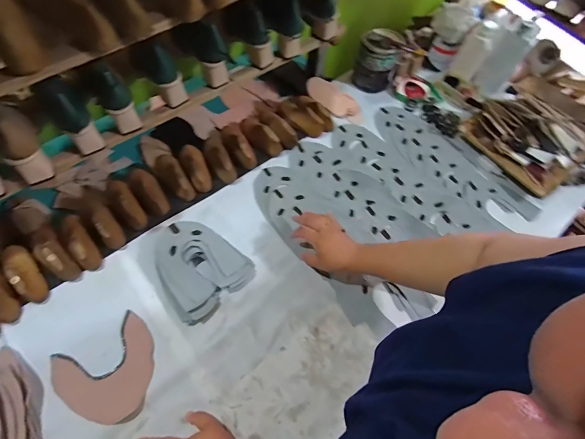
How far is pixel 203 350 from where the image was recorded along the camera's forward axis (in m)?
0.627

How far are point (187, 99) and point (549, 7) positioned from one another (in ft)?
3.645

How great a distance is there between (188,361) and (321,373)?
24.6cm

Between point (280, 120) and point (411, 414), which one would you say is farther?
point (280, 120)

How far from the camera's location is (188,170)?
76.0 centimetres

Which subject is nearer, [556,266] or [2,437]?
[556,266]

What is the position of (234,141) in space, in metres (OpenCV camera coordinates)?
(-0.138, -0.184, 0.797)

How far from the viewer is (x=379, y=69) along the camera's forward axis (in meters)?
0.896

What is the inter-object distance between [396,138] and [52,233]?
0.827m

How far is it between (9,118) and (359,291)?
71.2cm

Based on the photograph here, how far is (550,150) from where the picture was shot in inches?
31.32

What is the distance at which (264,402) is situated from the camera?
0.598m

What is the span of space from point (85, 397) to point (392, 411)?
0.546 meters

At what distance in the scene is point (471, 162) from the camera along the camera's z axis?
33.94 inches

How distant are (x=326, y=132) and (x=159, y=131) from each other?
57.6 centimetres

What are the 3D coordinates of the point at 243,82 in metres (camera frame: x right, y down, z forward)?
(-0.166, -0.460, 1.135)

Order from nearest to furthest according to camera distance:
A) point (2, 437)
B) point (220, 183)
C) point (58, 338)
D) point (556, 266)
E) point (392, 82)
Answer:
point (556, 266), point (2, 437), point (58, 338), point (220, 183), point (392, 82)

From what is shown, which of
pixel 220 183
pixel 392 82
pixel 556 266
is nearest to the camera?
pixel 556 266

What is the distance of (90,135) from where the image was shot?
0.666 metres

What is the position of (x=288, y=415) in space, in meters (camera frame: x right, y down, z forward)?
(-0.008, 0.343, 0.591)

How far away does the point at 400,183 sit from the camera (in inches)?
32.22

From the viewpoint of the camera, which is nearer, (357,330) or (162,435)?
(162,435)

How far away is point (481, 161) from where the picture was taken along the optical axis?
0.853 metres
